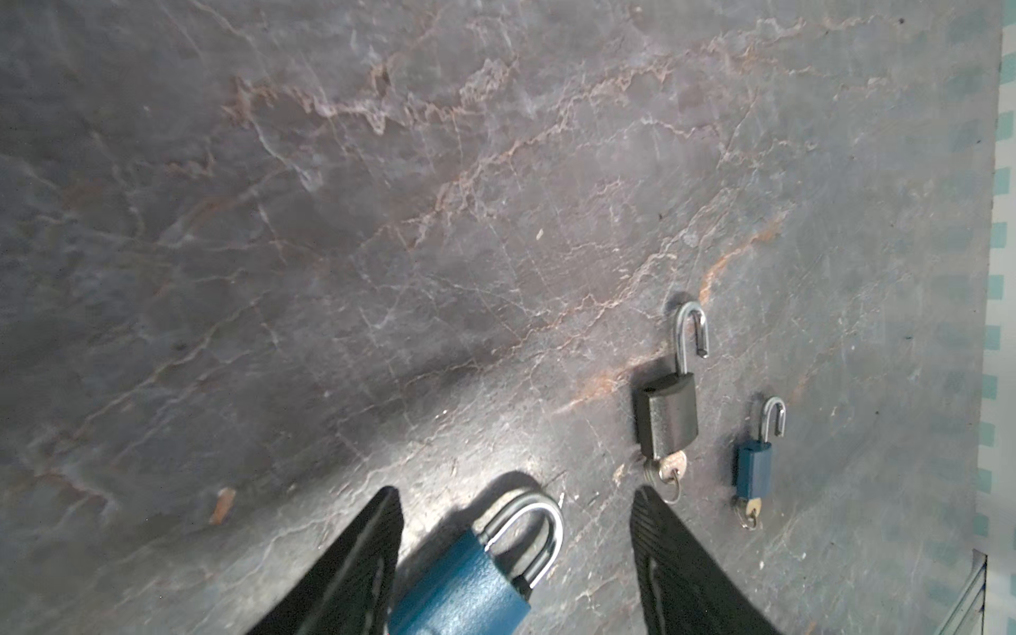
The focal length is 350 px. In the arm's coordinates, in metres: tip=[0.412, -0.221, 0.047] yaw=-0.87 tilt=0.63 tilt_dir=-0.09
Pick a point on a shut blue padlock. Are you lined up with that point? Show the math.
Shut blue padlock: at (467, 582)
Going straight down, the gripper lands at: (465, 458)
Offset right in the picture ≈ -0.004 m
Offset up in the picture ≈ -0.032 m
Picture right, in the arm's axes = (cos(yaw), sin(yaw)) = (cos(-0.87), sin(-0.87)) = (0.645, -0.764)
Picture up, in the arm's axes = (-sin(yaw), cos(yaw)) = (0.764, 0.645)
Move = offset right × picture right + offset up × picture up = -0.004 × (0.645, -0.764) + (-0.032) × (0.764, 0.645) = (-0.027, -0.018) m
Goal = tip + move = (0.412, -0.221) + (-0.027, -0.018) = (0.385, -0.239) m
Length of the move = √((-0.027)² + (-0.018)²) = 0.032 m
Lined up (within 0.02 m)? 0.032 ≥ 0.02, so no
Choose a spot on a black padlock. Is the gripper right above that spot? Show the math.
Black padlock: at (668, 414)
Going straight down, the gripper lands at: (465, 458)
Offset right in the picture ≈ 0.087 m
Offset up in the picture ≈ 0.005 m
Picture right, in the arm's axes = (cos(yaw), sin(yaw)) = (cos(-0.87), sin(-0.87)) = (0.645, -0.764)
Picture up, in the arm's axes = (-sin(yaw), cos(yaw)) = (0.764, 0.645)
Move = offset right × picture right + offset up × picture up = 0.087 × (0.645, -0.764) + 0.005 × (0.764, 0.645) = (0.060, -0.063) m
Goal = tip + move = (0.412, -0.221) + (0.060, -0.063) = (0.472, -0.284) m
Length of the move = √(0.060² + (-0.063)²) = 0.087 m
Lined up (within 0.02 m)? 0.087 ≥ 0.02, so no
